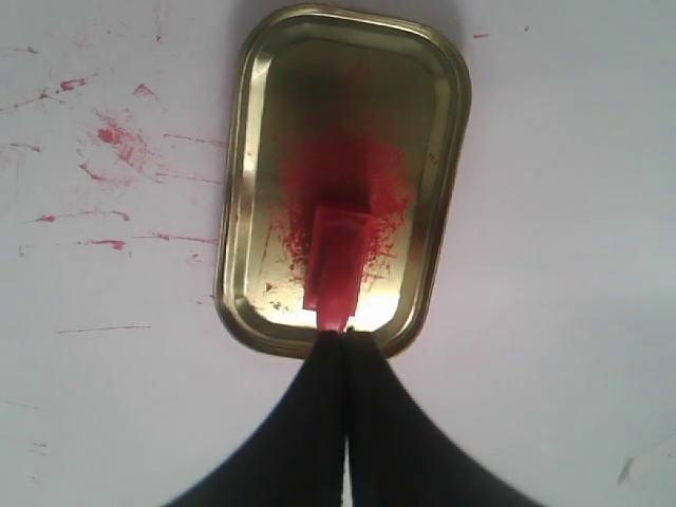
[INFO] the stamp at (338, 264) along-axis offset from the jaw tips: 74 mm.
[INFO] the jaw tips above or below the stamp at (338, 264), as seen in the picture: Below.
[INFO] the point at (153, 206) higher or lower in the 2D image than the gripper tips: Higher.
